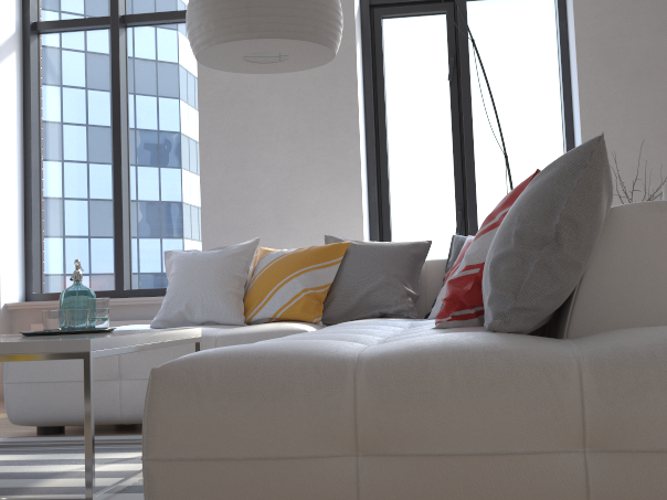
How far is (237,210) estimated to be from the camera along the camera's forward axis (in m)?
5.97

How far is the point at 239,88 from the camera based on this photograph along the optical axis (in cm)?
601

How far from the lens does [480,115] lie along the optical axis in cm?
626

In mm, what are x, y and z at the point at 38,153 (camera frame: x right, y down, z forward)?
(-2005, -653, 6638)

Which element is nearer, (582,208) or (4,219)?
(582,208)

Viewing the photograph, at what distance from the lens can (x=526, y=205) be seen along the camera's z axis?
2181 millimetres

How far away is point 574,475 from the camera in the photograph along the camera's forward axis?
69.4 inches

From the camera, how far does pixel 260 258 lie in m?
4.89

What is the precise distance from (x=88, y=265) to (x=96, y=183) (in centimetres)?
55

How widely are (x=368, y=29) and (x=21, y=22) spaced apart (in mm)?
2357

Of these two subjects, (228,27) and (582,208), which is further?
(228,27)

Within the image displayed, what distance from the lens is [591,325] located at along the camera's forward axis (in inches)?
89.3

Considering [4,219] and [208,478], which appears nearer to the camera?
[208,478]

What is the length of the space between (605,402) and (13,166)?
5.36 meters

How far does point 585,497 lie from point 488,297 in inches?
20.9

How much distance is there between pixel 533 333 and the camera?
315 cm

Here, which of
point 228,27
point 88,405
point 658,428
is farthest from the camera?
point 228,27

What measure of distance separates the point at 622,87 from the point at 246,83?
2246 mm

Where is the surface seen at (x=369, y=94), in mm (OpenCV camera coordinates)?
(230, -997, 6237)

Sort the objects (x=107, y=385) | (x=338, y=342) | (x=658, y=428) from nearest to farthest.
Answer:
(x=658, y=428) < (x=338, y=342) < (x=107, y=385)

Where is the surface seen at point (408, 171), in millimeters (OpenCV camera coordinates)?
(481, -507, 6305)

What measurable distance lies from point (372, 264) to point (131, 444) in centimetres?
153

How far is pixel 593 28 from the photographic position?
5.73 metres
